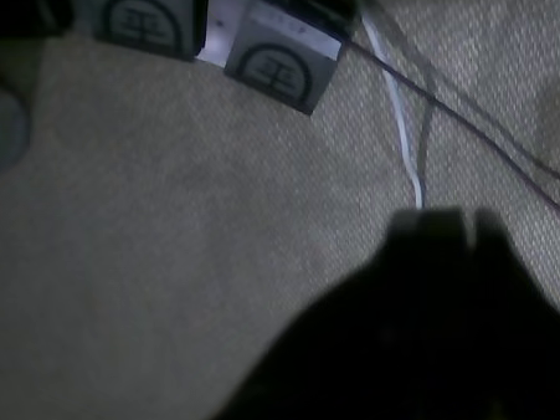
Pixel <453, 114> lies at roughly 70.0 centimetres from the camera.
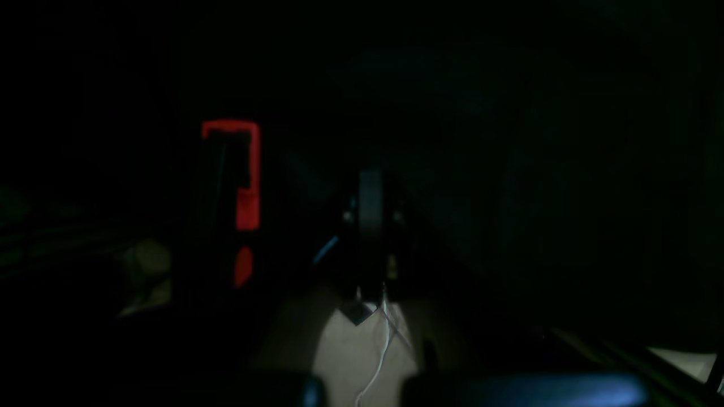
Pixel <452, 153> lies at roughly 17.0 centimetres from the camera.
